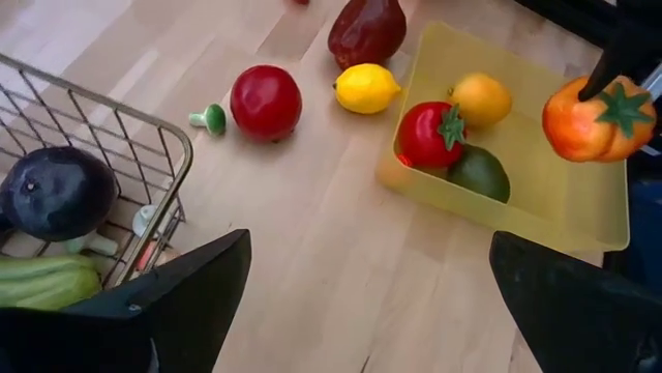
Operator: Is it the case that the red apple near x=266, y=99 lies farther from the camera than the dark purple eggplant near x=57, y=192?
Robot: Yes.
Operator: camera to the point at x=158, y=276 distance pls
Use inches.
Robot: 3 inches.
Operator: What's the camera's distance to the orange-yellow fruit near x=481, y=98? Use inches.
Robot: 14 inches.
Operator: Answer this for the image: the yellow tray near x=579, y=208 closer to the camera than the point at x=627, y=41?
Robot: No.
